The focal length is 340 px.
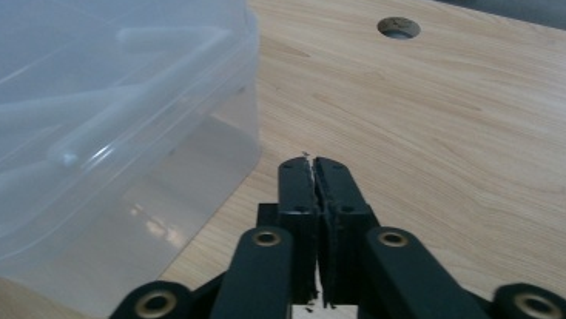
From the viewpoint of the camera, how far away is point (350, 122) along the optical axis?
0.300m

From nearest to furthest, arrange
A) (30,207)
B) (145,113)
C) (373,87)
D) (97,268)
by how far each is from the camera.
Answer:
(30,207) < (145,113) < (97,268) < (373,87)

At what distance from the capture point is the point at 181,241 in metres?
0.221

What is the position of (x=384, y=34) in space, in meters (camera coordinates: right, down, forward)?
(0.117, -0.144, 0.388)

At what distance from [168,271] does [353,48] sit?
293 mm

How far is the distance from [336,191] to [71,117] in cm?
11.2

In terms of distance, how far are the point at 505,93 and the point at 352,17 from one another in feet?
0.636

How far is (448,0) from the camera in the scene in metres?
1.619

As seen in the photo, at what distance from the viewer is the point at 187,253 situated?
226 mm

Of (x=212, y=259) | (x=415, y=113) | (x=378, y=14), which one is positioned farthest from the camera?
(x=378, y=14)

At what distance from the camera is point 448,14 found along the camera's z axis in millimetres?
412

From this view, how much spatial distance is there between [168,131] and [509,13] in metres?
1.896

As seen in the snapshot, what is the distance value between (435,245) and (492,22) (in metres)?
0.315

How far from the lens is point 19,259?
0.127 m

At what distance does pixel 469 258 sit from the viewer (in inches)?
8.59

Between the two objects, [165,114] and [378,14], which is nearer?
[165,114]

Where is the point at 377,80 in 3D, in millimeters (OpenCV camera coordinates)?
(94, -79, 336)

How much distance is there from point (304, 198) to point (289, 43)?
0.327 metres

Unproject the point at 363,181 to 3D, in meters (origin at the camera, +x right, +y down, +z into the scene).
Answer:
(0.062, 0.017, 0.259)

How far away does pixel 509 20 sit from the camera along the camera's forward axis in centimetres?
39.8

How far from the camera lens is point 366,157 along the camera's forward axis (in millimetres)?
274

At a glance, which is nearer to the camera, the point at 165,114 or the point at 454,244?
the point at 165,114

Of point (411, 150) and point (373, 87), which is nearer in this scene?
point (411, 150)
